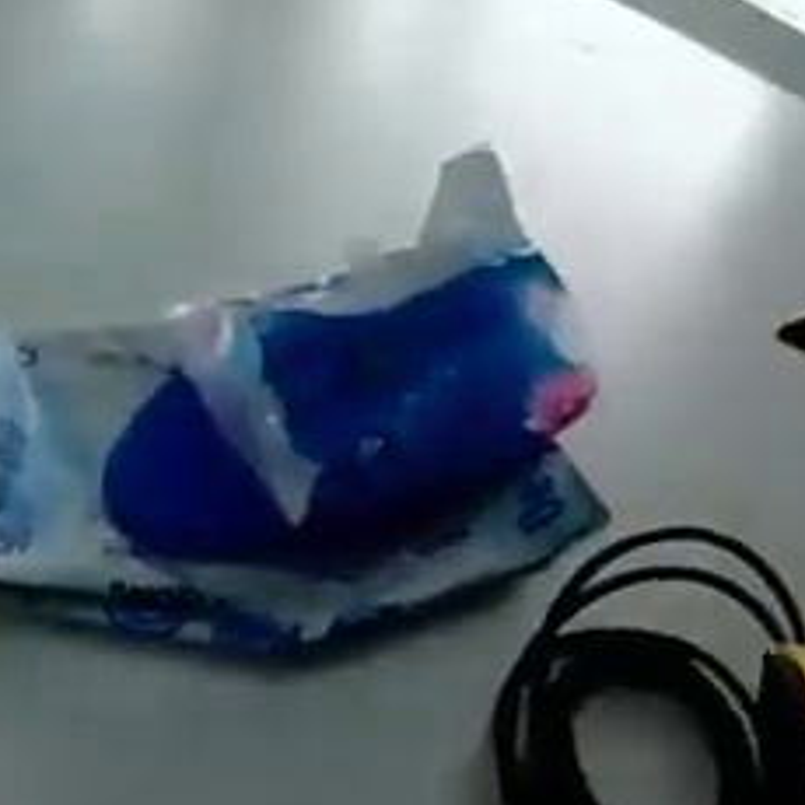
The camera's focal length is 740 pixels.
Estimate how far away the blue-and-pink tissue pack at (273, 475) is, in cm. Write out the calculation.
Real size: about 11.3 cm
Endpoints: (214, 304), (332, 641)
Size in the image = sqrt((332 - 214)^2 + (641 - 304)^2) = 357 px
Depth = focal length * real size / size in the image = 740 * 11.3 / 357 = 23.4 cm
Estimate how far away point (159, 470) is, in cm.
23.0
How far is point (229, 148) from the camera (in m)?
0.422
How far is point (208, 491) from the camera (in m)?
0.227
